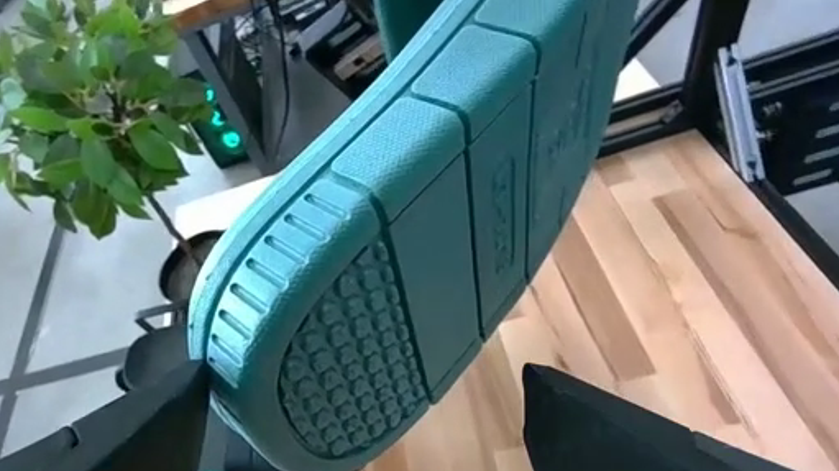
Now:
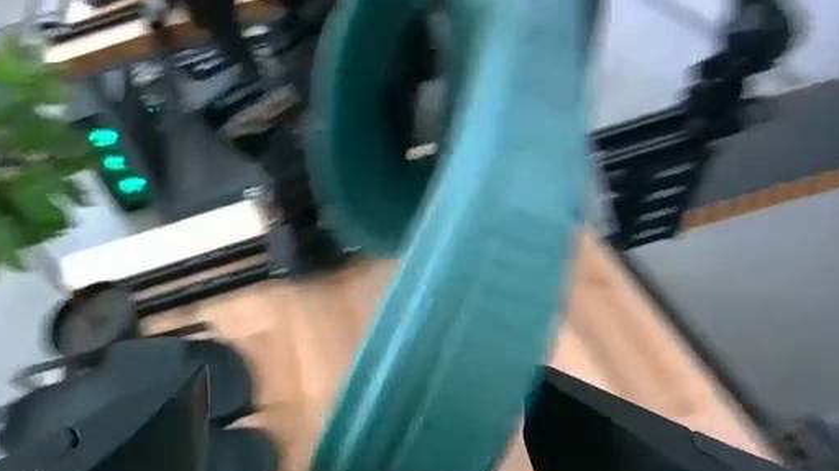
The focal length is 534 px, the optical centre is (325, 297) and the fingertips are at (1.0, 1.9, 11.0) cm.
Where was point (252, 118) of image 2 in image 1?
[363, 56]
